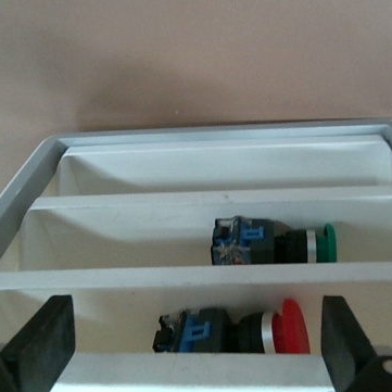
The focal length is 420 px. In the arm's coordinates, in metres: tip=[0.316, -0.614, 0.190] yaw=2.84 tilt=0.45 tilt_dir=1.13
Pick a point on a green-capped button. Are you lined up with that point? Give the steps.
Green-capped button: at (272, 242)
Where the gripper would land: (226, 112)
Offset right in the image ≈ 0.033 m
Offset up in the image ≈ -0.040 m
Image right, in the arm's axes = (cos(yaw), sin(yaw)) = (cos(2.84), sin(2.84)) = (-0.955, 0.297)
Image up, in the arm's axes = (-sin(yaw), cos(yaw)) = (-0.297, -0.955)
Move = offset right * image right + offset up * image up = 0.033 * (-0.955, 0.297) + (-0.040) * (-0.297, -0.955) = (-0.020, 0.048) m
New position = tip + move = (0.316, -0.614) + (-0.020, 0.048) = (0.296, -0.566) m
Distance to move = sqrt((-0.020)^2 + 0.048^2) = 0.052 m
Lined up (within 0.02 m)? 0.052 >= 0.02, so no
